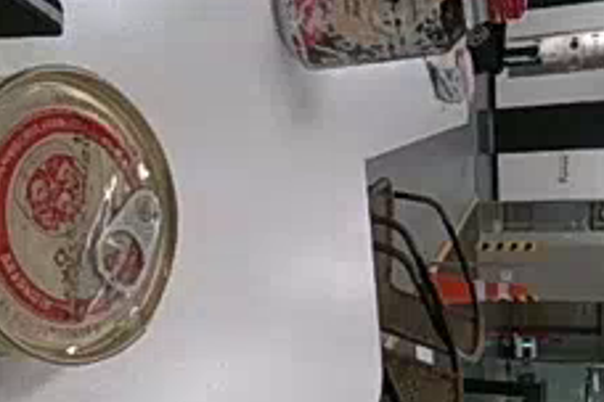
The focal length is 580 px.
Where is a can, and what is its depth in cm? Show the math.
Pixel: (25, 212)
Edges: (23, 72), (23, 355)
Size in pixels = 355 - 72 = 283 px
Physical size ≈ 6.6 cm
Distance = focal length · physical size / size in pixels = 580 · 6.6 / 283 = 13.5 cm
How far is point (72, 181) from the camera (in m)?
0.149
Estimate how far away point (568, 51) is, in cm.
799.6
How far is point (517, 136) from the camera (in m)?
8.310
